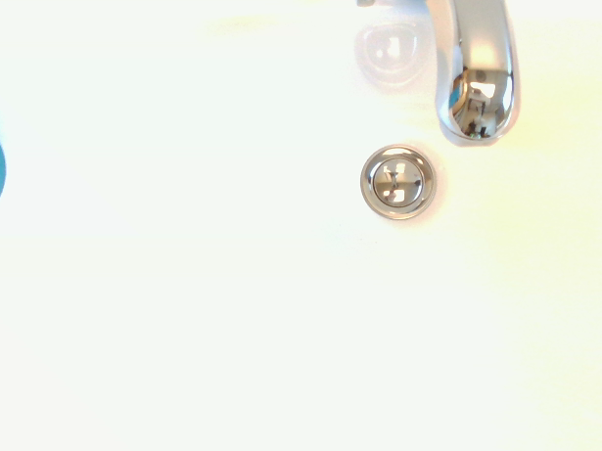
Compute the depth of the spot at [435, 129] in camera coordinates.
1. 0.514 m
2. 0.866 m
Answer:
1. 0.514 m
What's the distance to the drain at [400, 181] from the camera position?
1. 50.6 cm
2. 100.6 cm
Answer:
1. 50.6 cm
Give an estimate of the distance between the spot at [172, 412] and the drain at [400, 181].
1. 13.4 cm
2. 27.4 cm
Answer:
2. 27.4 cm
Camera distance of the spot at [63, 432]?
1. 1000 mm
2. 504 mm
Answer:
2. 504 mm
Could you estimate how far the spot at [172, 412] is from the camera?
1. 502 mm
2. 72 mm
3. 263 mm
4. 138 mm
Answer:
1. 502 mm
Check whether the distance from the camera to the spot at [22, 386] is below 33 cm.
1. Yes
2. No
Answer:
2. No
